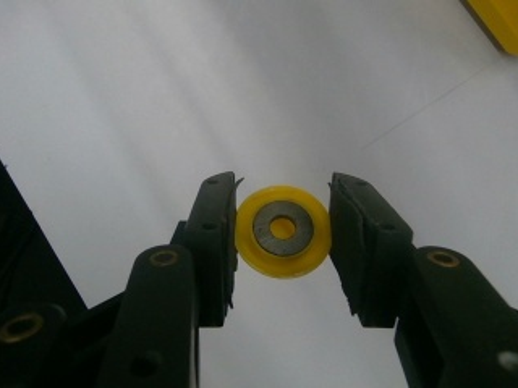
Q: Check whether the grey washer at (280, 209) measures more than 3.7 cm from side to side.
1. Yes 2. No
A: 2.
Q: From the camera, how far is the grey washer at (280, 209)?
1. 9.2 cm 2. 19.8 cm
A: 1.
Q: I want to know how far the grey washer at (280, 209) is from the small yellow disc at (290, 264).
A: 1.4 cm.
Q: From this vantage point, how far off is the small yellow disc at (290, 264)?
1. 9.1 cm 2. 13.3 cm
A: 1.
